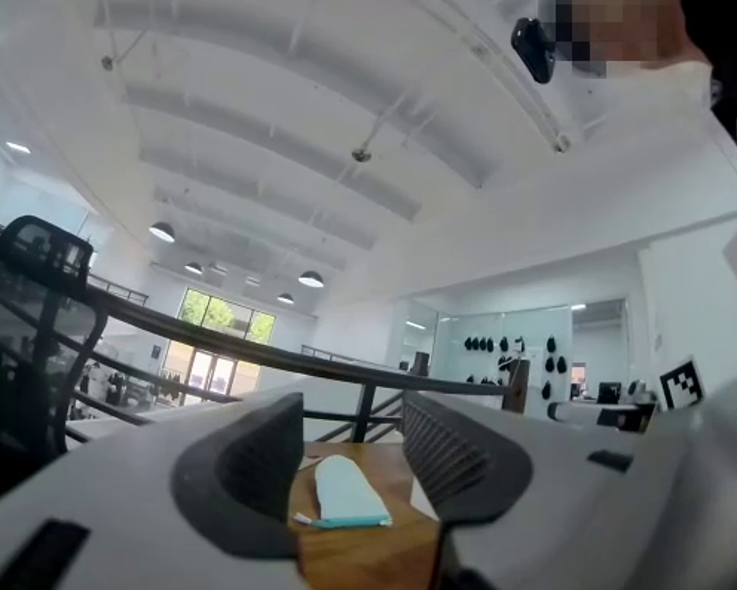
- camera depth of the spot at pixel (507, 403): 1.66 meters
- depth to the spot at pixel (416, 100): 2.00 meters
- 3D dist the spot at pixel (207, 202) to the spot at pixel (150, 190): 1.59 meters
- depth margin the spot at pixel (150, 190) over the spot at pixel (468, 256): 0.82 meters
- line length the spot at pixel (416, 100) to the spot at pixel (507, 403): 3.19 meters
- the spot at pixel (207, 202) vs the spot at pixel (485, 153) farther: the spot at pixel (207, 202)
